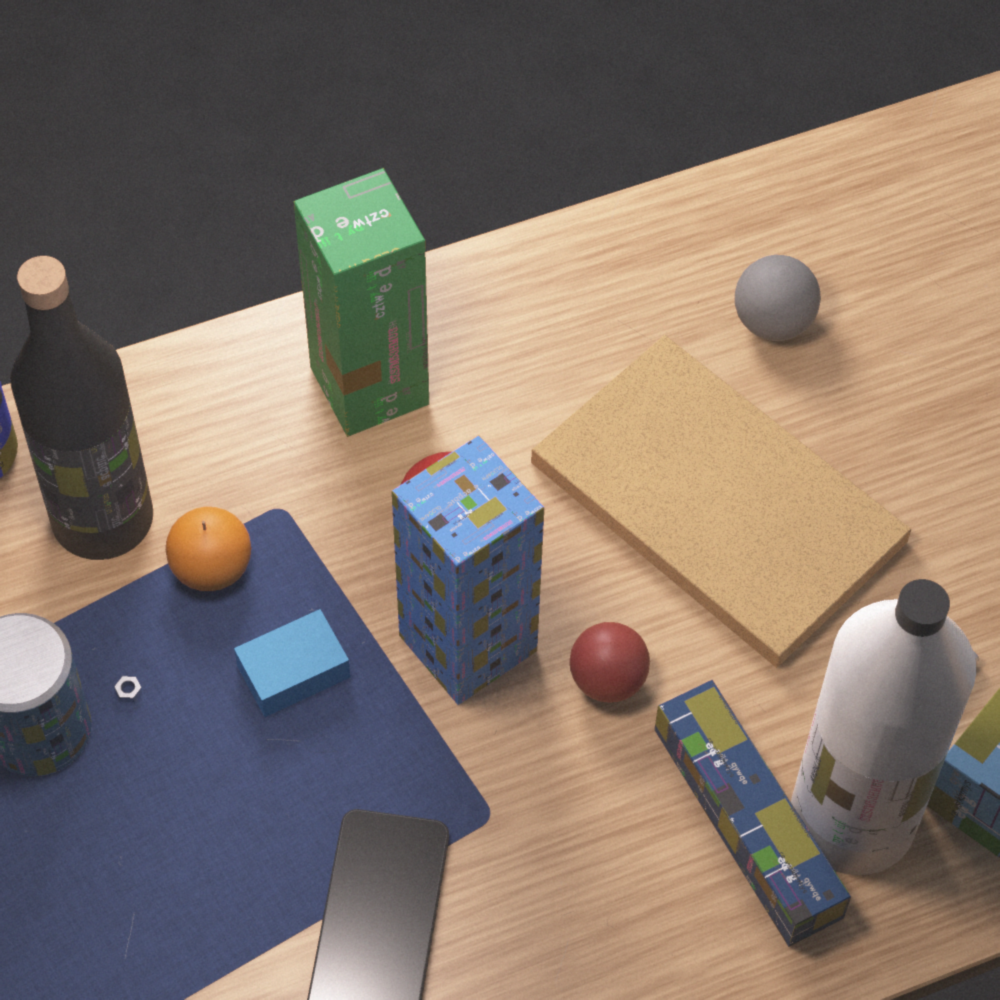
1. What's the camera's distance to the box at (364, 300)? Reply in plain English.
I'd estimate 1.72 meters.
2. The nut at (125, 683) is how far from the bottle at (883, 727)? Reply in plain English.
Approximately 0.56 meters.
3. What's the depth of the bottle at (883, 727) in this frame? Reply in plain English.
It's about 1.49 meters away.
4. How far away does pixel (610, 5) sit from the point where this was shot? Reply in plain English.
Estimated at 3.26 meters.
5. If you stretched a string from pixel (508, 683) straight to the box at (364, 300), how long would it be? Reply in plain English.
I'd say 0.29 meters.
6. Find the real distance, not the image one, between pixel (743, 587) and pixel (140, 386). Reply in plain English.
About 0.49 meters, straight-line.
